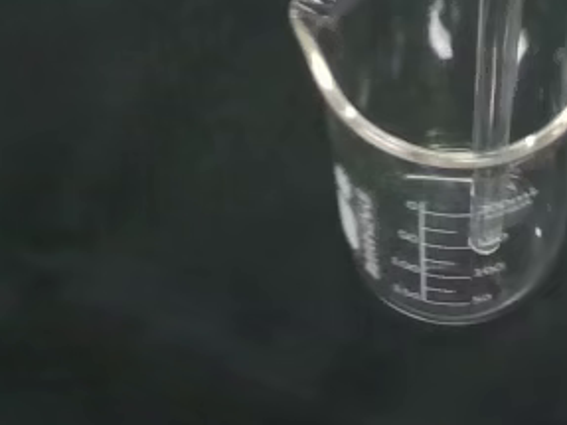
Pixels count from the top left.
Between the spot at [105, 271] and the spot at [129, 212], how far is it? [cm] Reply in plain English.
Straight-line distance, the spot at [129, 212] to the spot at [105, 271]: 2.0 centimetres.
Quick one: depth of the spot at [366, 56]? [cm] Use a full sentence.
The spot at [366, 56] appears at a camera distance of 30.6 centimetres.
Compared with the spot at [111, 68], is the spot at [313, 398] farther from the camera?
no
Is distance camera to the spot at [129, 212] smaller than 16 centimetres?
no
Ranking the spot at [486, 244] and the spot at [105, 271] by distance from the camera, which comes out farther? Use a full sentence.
Out of the spot at [486, 244] and the spot at [105, 271], the one further from the camera is the spot at [105, 271].
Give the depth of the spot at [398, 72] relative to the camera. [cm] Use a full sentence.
The range from the camera to the spot at [398, 72] is 32.0 centimetres.
